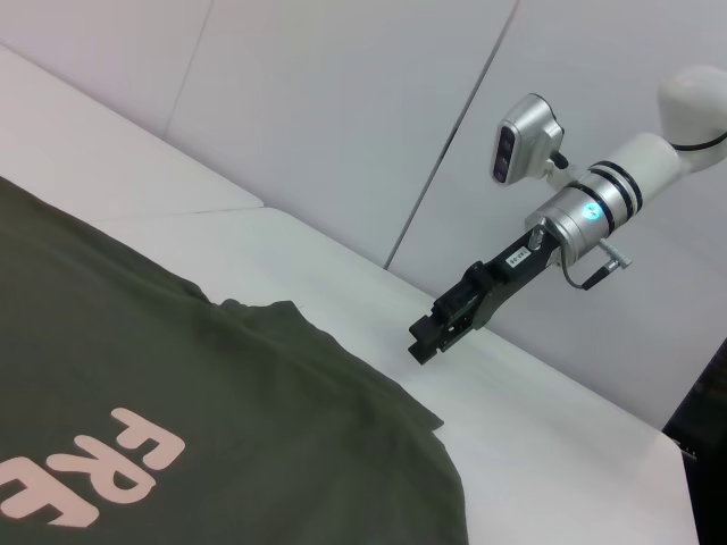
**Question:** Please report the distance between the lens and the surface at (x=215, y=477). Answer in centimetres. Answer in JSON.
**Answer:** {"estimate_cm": 38}

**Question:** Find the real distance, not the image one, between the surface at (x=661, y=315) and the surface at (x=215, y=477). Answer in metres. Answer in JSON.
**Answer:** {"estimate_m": 0.61}

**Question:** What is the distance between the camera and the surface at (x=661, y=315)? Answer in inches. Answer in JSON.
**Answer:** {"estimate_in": 32}

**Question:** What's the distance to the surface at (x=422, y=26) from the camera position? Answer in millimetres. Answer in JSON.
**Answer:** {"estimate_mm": 845}

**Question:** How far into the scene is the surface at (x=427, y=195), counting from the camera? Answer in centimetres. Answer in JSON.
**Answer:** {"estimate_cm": 88}

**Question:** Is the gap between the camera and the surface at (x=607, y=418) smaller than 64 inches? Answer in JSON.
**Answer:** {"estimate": true}

